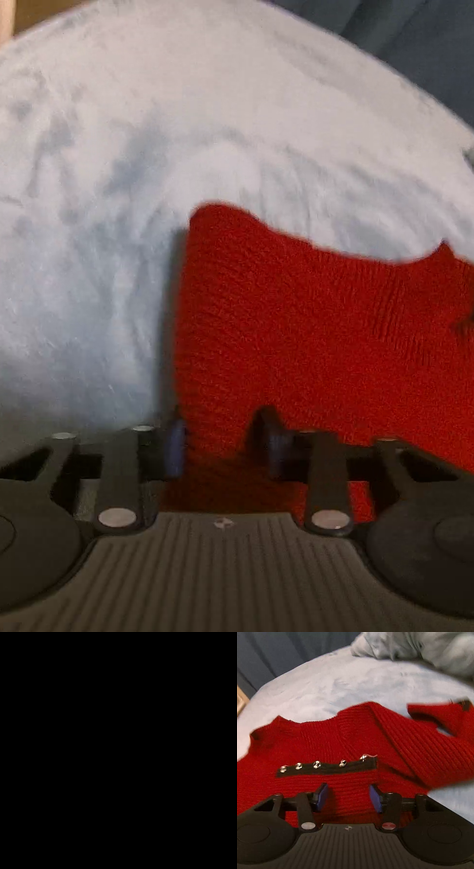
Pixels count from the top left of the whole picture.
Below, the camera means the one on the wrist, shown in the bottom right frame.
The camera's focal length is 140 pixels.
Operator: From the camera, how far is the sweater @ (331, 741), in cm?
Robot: 21cm
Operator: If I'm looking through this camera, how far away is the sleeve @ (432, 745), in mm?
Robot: 139mm
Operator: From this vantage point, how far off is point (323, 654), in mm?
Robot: 842mm
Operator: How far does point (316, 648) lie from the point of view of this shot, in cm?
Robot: 80cm
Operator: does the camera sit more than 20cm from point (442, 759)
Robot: no
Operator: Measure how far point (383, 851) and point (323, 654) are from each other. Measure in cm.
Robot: 114cm
